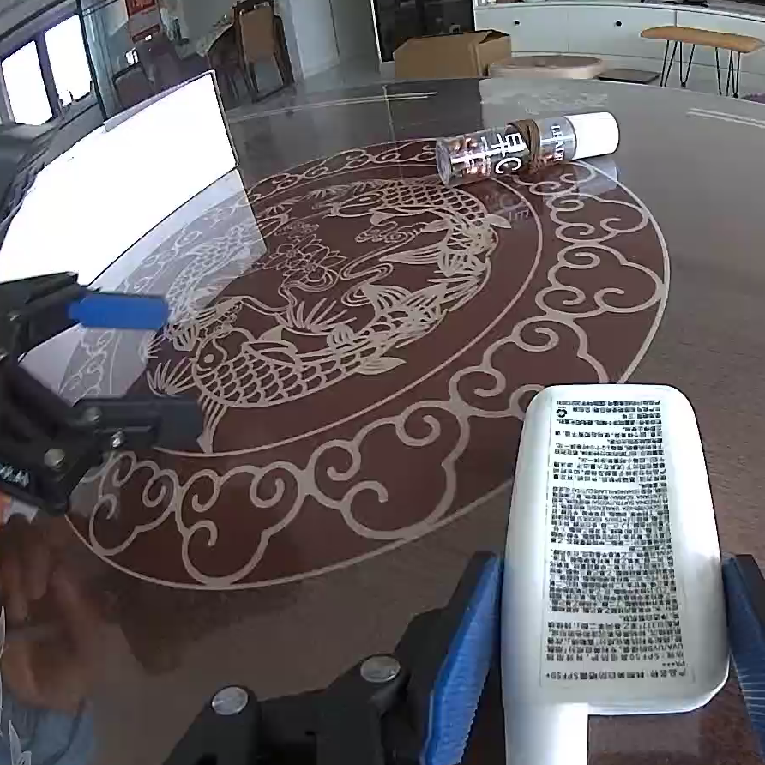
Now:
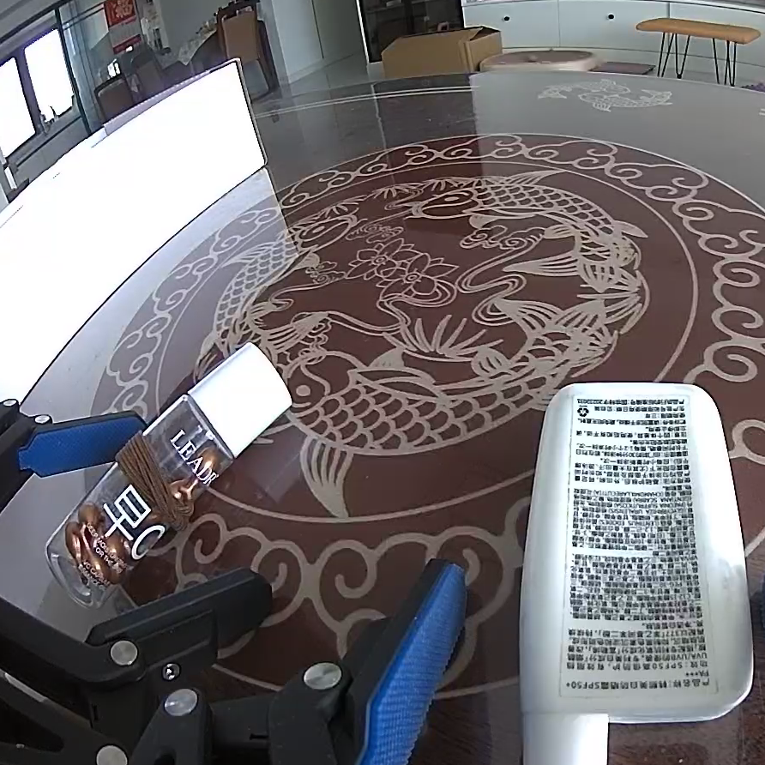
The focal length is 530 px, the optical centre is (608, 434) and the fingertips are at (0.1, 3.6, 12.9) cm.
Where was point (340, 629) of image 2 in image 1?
[186, 534]
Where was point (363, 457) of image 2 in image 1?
[233, 409]
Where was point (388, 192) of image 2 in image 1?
[319, 193]
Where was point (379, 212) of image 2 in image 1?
[306, 211]
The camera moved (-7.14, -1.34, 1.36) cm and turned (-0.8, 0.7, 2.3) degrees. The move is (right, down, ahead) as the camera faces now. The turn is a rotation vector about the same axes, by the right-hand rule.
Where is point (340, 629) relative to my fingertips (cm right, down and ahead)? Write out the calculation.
Match in image 1: (186, 534)
Lens distortion: too large to triangulate
Depth by eye ≈ 11.8 cm
Right of the camera ≈ -7.0 cm
Down from the camera ≈ 5.1 cm
From the fingertips = (right, down, depth) − fingertips = (-7.0, 5.1, 11.8) − (0.1, 3.6, 12.9) = (-7.1, 1.5, -1.1) cm
Between the fingers? no
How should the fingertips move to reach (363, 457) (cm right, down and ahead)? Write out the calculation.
Match in image 1: (233, 409)
Lens distortion: too large to triangulate
Depth by eye ≈ 15.1 cm
Right of the camera ≈ -7.6 cm
Down from the camera ≈ 0.7 cm
From the fingertips = (right, down, depth) − fingertips = (-7.6, 0.7, 15.1) − (0.1, 3.6, 12.9) = (-7.7, -2.9, 2.2) cm
Between the fingers? no
